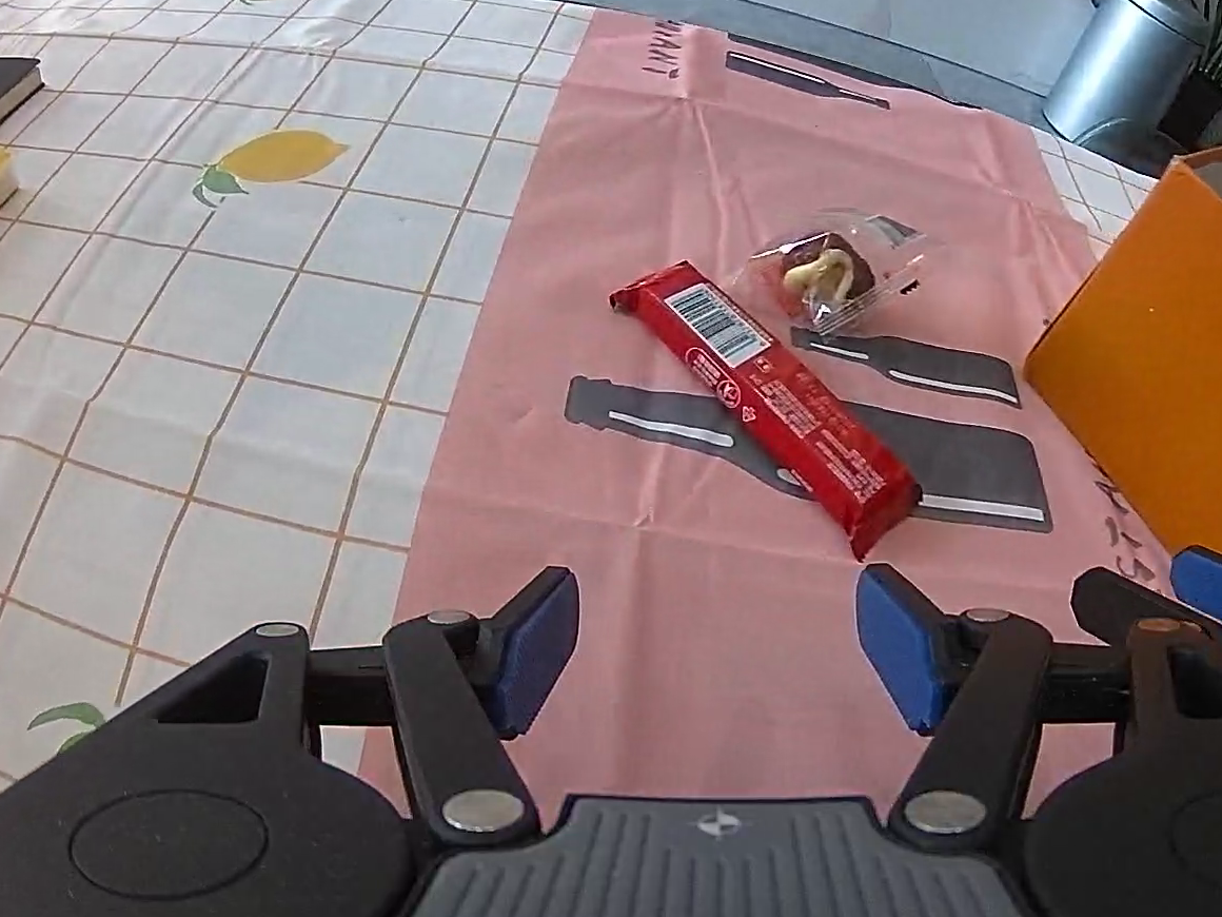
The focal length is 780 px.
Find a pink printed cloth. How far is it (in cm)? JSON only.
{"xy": [547, 346], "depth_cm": 25.6}
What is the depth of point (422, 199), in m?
0.285
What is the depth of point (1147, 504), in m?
0.275
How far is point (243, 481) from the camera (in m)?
0.195
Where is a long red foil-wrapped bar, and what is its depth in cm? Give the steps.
Pixel: (765, 401)
Edges: (650, 275), (895, 526)
Size in the image = √((895 − 650)² + (526 − 275)²) = 351 px
True size ≈ 11.8 cm
Distance from the camera = focal length × true size ÷ size in the image = 780 × 11.8 ÷ 351 = 26.2 cm
